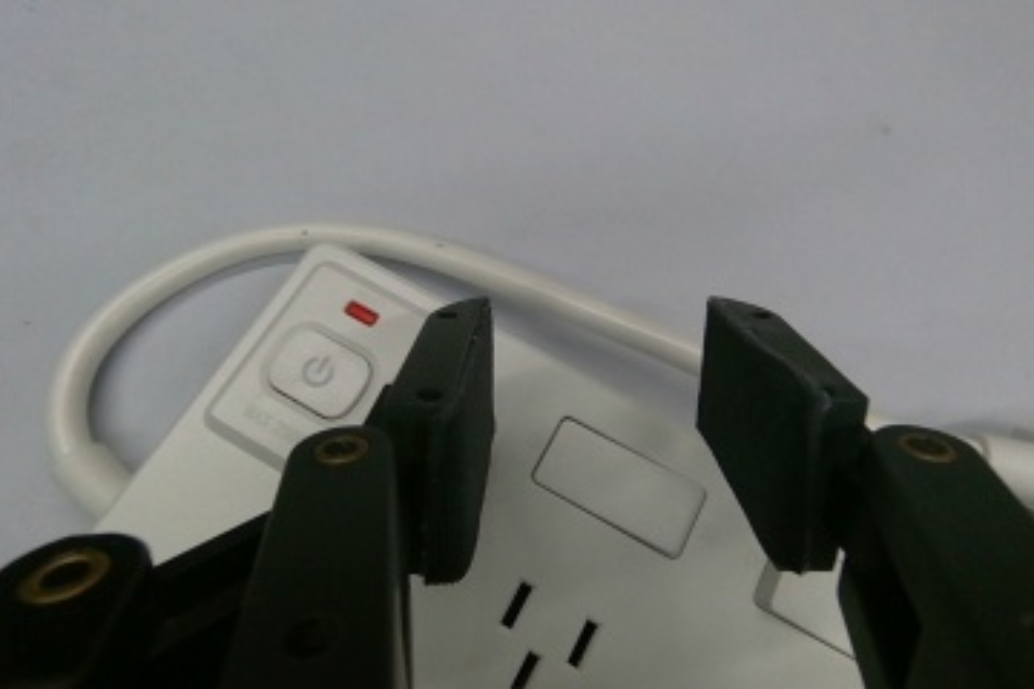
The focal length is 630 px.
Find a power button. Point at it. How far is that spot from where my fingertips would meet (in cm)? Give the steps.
Where the fingertips would meet: at (610, 386), depth ≈ 11.4 cm
Power button: at (317, 371), depth ≈ 11.4 cm
Forward = object depth - fingertip depth = 11.4 - 11.4 = 0.0 cm
Right of the fingertips ≈ -5.4 cm
Down from the fingertips ≈ -0.3 cm
Total distance = √(forward² + right² + down²) = √(0.0² + (-5.4)² + (-0.3)²) = 5.4 cm
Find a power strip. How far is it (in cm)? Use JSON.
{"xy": [604, 595], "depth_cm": 10.6}
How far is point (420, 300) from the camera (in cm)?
12.1
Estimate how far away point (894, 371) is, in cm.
15.1
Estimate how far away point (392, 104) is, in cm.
16.8
